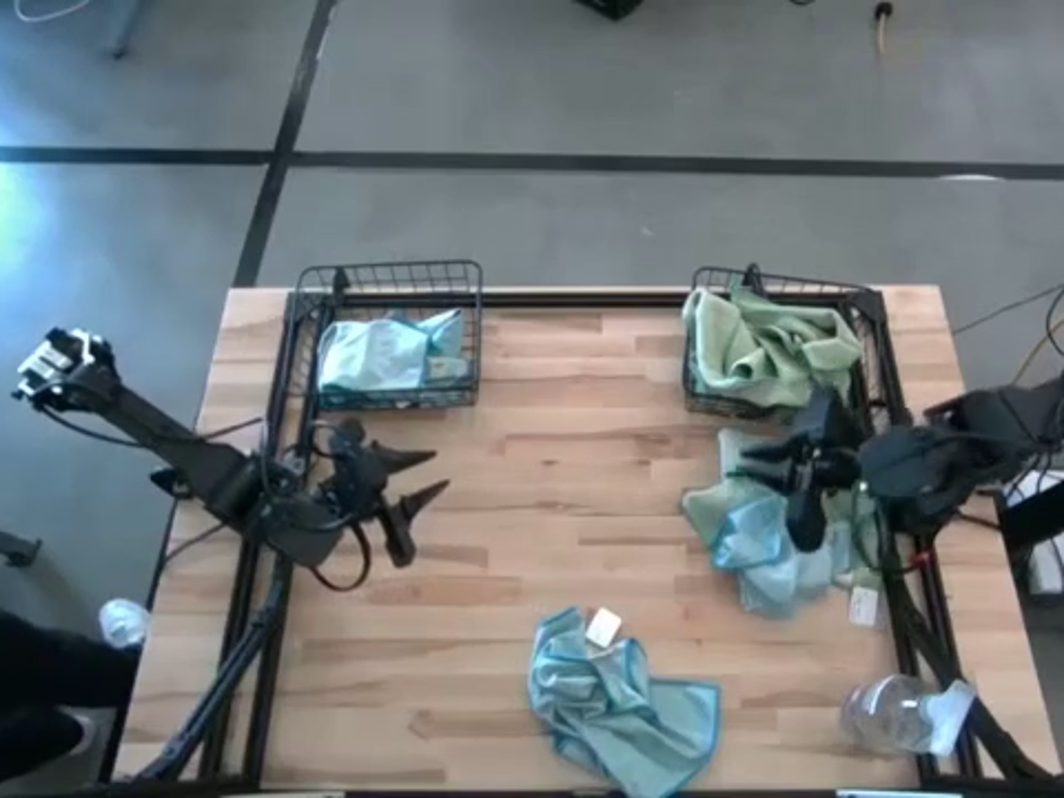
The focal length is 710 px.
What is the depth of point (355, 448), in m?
0.76
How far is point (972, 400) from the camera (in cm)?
65.4
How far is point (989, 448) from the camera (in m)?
0.63
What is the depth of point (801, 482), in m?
0.71
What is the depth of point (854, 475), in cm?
68.8
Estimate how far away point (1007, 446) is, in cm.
62.5
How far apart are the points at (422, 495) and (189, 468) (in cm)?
24.5
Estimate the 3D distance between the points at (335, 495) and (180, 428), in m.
0.17
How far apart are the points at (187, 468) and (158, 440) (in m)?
0.04
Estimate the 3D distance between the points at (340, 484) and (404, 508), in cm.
7.7
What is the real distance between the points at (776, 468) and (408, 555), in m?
0.41
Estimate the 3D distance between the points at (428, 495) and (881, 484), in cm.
49.1
